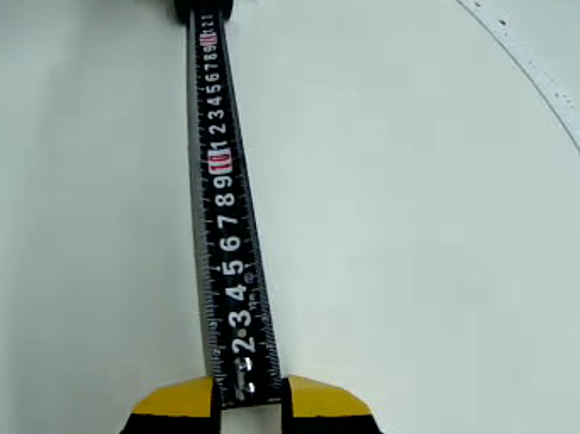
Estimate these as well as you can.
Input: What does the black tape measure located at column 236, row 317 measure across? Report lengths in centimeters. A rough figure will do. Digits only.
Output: 2
